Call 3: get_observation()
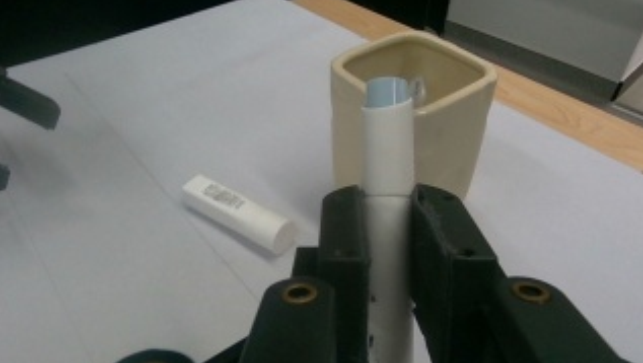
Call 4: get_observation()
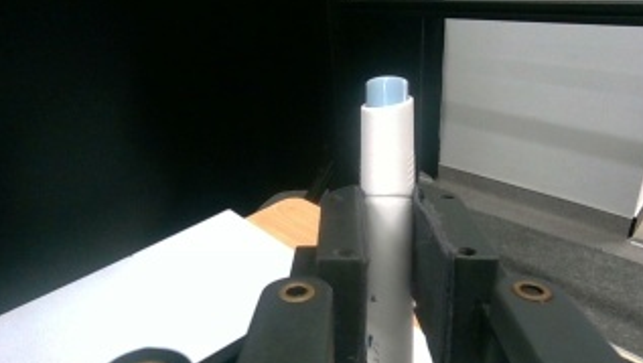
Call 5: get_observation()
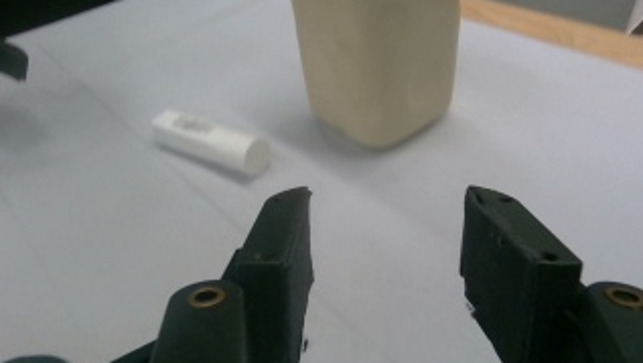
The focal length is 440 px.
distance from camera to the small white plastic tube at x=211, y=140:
28 cm.
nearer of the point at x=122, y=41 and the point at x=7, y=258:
The point at x=7, y=258.
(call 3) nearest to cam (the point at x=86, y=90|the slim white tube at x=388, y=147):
The slim white tube at x=388, y=147.
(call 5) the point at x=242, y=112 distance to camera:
34 cm.
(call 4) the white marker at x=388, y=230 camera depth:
9 cm.
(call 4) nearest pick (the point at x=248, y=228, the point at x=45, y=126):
The point at x=248, y=228.
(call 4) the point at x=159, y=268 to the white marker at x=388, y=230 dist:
41 cm.
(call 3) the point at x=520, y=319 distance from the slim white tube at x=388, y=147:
4 cm.
